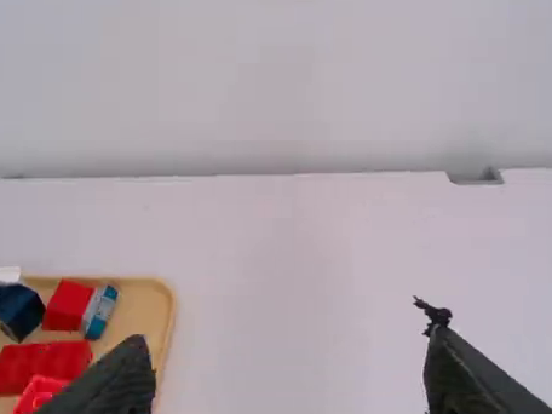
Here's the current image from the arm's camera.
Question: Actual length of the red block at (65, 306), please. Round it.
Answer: About 4 cm

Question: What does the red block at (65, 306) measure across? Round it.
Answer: About 3 cm

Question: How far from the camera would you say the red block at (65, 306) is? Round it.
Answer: About 38 cm

